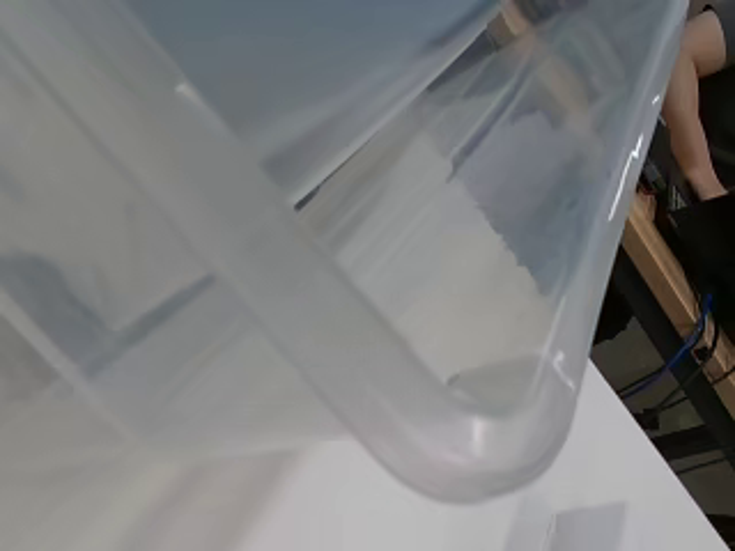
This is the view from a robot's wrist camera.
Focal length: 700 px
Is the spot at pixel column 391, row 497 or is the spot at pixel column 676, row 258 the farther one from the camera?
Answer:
spot at pixel column 676, row 258
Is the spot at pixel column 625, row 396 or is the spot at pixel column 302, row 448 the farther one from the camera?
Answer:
spot at pixel column 625, row 396
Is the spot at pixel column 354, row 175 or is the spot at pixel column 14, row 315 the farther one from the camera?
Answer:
spot at pixel column 354, row 175
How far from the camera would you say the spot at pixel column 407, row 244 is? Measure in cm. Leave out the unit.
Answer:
45.6
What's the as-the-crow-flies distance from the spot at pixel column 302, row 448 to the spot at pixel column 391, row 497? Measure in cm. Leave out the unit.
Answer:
6.1
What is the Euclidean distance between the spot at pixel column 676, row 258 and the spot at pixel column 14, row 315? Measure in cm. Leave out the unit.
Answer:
101.1
